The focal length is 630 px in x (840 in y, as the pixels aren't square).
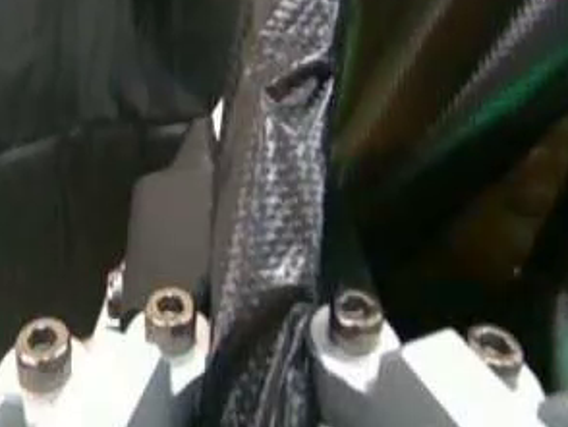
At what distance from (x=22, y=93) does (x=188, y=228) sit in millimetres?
288

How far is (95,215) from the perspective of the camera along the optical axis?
41.2cm

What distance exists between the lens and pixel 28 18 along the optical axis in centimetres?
34.6

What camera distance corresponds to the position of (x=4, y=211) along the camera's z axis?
0.359 metres

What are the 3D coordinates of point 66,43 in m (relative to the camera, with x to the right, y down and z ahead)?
(-0.135, -0.079, 0.370)

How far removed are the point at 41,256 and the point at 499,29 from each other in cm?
32.1

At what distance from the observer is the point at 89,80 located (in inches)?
15.27

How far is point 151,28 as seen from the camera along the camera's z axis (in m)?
0.391

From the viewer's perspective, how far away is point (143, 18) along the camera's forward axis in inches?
15.36

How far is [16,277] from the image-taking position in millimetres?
374

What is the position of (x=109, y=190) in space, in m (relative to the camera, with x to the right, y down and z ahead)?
(-0.119, -0.011, 0.414)

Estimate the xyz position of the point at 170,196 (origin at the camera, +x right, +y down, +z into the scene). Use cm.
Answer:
(-2.1, -0.2, 11.4)

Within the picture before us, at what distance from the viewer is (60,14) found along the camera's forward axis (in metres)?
0.363

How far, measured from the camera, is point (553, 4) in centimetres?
14.0
